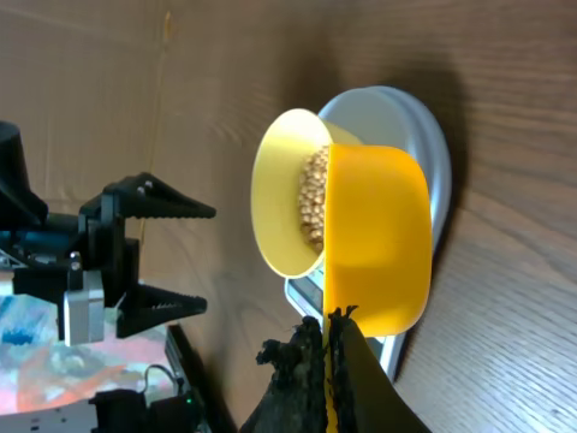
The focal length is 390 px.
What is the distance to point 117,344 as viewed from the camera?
113.2 centimetres

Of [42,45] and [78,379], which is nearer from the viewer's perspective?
[42,45]

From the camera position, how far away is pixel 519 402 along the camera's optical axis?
21.5 centimetres

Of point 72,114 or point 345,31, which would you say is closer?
point 345,31

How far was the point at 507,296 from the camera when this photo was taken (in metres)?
0.22

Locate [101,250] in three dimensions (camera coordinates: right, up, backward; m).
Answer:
(-0.150, -0.028, -0.325)

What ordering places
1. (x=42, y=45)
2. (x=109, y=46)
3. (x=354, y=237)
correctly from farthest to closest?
(x=109, y=46) → (x=42, y=45) → (x=354, y=237)

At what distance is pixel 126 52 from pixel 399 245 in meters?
0.97

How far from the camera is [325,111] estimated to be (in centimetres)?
32.0

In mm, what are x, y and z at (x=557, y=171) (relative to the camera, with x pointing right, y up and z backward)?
(147, 25, -203)

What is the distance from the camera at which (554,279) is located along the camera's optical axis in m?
0.20

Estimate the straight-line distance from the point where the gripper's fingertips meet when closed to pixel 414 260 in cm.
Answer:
4.2

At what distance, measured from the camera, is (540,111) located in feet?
0.69

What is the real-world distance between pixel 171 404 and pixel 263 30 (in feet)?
1.78

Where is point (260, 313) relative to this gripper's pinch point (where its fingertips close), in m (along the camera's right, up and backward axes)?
(-0.040, -0.086, -0.395)

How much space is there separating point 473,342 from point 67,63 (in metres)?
0.95

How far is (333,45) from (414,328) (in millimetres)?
271

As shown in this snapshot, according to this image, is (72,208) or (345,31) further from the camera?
(72,208)

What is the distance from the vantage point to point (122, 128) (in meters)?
0.95

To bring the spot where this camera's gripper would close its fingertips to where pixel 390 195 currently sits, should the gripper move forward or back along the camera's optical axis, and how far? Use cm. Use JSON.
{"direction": "forward", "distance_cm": 2.1}

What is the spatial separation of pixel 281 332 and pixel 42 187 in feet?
2.48

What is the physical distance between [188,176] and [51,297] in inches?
19.63

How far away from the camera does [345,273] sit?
0.11 metres

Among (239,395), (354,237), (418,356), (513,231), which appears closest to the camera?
(354,237)

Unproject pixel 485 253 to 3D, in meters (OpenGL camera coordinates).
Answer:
(0.124, -0.023, -0.237)

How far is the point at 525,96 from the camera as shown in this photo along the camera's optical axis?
0.22m

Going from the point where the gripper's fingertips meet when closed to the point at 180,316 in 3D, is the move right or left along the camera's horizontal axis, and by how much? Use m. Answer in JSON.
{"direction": "left", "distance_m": 0.105}
